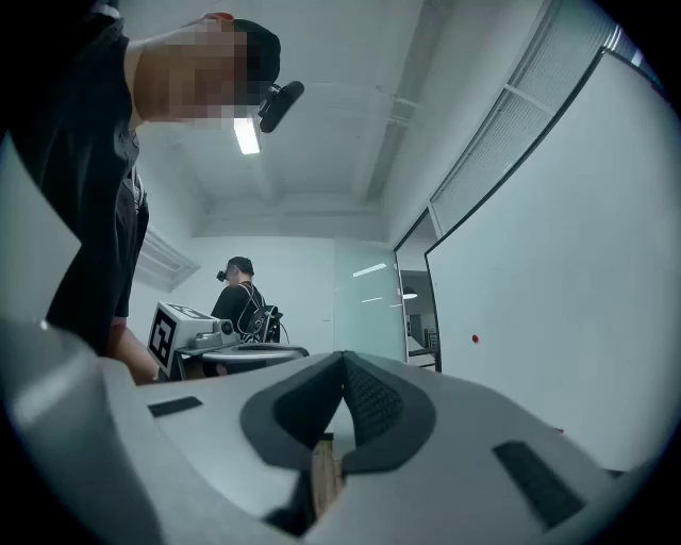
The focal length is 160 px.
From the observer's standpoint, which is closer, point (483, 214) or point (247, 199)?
point (483, 214)

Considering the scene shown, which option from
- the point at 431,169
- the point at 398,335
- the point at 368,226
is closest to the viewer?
the point at 431,169

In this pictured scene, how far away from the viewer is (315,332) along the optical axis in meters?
1.81

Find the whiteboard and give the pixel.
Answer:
[564, 298]

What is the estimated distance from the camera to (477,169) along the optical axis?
762 millimetres

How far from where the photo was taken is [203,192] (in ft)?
7.02

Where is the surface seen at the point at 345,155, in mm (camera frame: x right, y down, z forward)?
(42, -1657, 1982)

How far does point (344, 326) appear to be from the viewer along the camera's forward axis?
1659mm

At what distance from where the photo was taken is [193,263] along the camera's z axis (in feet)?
6.26

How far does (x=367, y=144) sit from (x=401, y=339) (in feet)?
7.86

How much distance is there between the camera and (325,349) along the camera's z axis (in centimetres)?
175.3

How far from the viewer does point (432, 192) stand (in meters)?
1.24

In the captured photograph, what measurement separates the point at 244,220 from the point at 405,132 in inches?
105.34

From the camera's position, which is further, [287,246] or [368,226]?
[368,226]

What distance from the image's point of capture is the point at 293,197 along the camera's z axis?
8.267 ft

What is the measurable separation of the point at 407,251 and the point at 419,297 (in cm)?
220.0

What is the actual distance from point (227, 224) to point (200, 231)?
54.7 cm

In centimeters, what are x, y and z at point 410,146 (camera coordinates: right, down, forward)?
(80.8, -150.5, 153.5)
